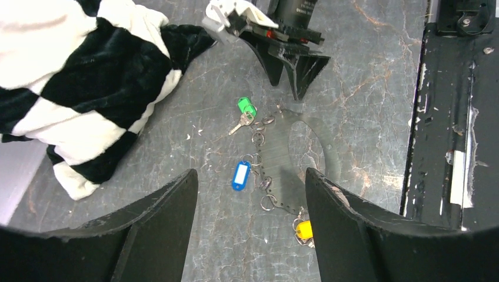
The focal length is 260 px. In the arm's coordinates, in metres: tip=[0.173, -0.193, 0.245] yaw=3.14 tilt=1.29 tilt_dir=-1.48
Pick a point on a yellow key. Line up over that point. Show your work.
Yellow key: at (303, 228)
Going straight down, the gripper lands at: (307, 214)
Offset right in the picture ≈ -0.006 m
Offset up in the picture ≈ -0.019 m
Picture right, in the arm's axes = (cos(yaw), sin(yaw)) = (cos(3.14), sin(3.14)) = (-1.000, 0.002)
Picture up, in the arm's axes = (-sin(yaw), cos(yaw)) = (-0.002, -1.000)
Move = offset right × picture right + offset up × picture up = -0.006 × (-1.000, 0.002) + (-0.019) × (-0.002, -1.000) = (0.006, 0.019) m
Goal = tip + move = (0.173, -0.193) + (0.006, 0.019) = (0.179, -0.174) m
Distance to move = √(0.006² + 0.019²) = 0.01992 m
Lined up already (within 0.02 m)? 0.01992 < 0.02, so yes
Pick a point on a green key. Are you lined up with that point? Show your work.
Green key: at (245, 105)
Going straight down, the gripper lands at: (307, 214)
Offset right in the picture ≈ -0.090 m
Offset up in the picture ≈ 0.190 m
Picture right, in the arm's axes = (cos(yaw), sin(yaw)) = (cos(3.14), sin(3.14)) = (-1.000, 0.002)
Picture up, in the arm's axes = (-sin(yaw), cos(yaw)) = (-0.002, -1.000)
Move = offset right × picture right + offset up × picture up = -0.090 × (-1.000, 0.002) + 0.190 × (-0.002, -1.000) = (0.090, -0.190) m
Goal = tip + move = (0.173, -0.193) + (0.090, -0.190) = (0.263, -0.383) m
Distance to move = √(0.090² + (-0.190)²) = 0.210 m
Lined up (within 0.02 m)? 0.210 ≥ 0.02, so no
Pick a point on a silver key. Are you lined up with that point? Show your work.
Silver key: at (245, 121)
Going straight down, the gripper lands at: (307, 214)
Offset right in the picture ≈ -0.091 m
Offset up in the picture ≈ 0.159 m
Picture right, in the arm's axes = (cos(yaw), sin(yaw)) = (cos(3.14), sin(3.14)) = (-1.000, 0.002)
Picture up, in the arm's axes = (-sin(yaw), cos(yaw)) = (-0.002, -1.000)
Move = offset right × picture right + offset up × picture up = -0.091 × (-1.000, 0.002) + 0.159 × (-0.002, -1.000) = (0.091, -0.159) m
Goal = tip + move = (0.173, -0.193) + (0.091, -0.159) = (0.264, -0.352) m
Distance to move = √(0.091² + (-0.159)²) = 0.183 m
Lined up (within 0.02 m)? 0.183 ≥ 0.02, so no
